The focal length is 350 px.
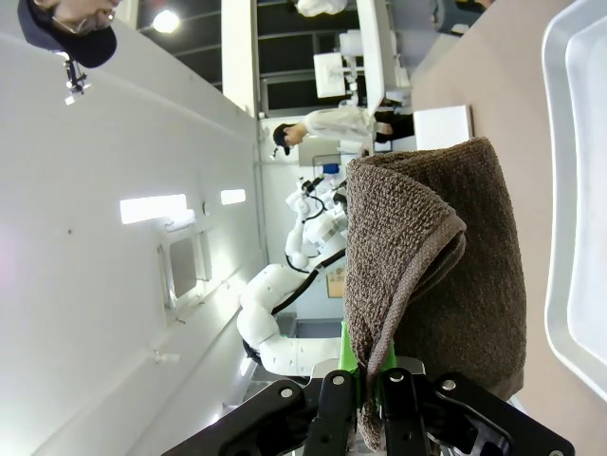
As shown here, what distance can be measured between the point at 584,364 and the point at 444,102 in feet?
2.035

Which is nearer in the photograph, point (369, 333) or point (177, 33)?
point (369, 333)

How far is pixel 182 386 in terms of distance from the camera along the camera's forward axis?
9.337 ft

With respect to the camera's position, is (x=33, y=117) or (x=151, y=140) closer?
(x=33, y=117)

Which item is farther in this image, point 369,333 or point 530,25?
point 530,25

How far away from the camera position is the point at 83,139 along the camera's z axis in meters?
1.830

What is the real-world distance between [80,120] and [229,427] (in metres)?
2.305

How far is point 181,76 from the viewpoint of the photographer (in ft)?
10.547

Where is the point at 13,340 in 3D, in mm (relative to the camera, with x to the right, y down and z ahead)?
(-1367, 488, 1201)

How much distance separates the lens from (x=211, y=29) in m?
5.791

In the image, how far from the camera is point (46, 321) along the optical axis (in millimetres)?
1462

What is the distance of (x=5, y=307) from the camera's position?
118.0 cm

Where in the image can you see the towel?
(427, 275)

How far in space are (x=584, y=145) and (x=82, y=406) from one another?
2.342m

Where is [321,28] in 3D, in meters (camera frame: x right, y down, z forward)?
(0.464, -4.133, 5.975)

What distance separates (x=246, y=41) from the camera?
5.828m

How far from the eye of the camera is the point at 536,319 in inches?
14.50

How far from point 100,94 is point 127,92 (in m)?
0.359
